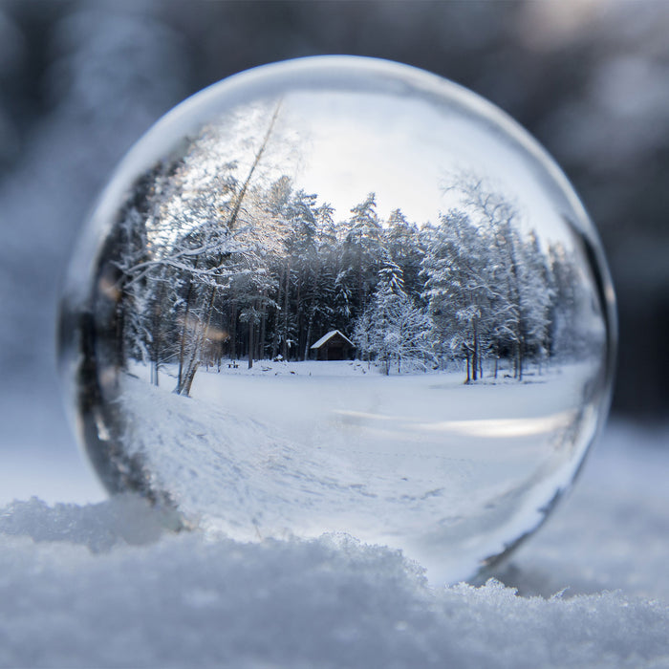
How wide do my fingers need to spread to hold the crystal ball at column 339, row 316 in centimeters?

7.9 cm

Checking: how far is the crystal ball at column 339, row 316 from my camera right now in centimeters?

13.4 cm

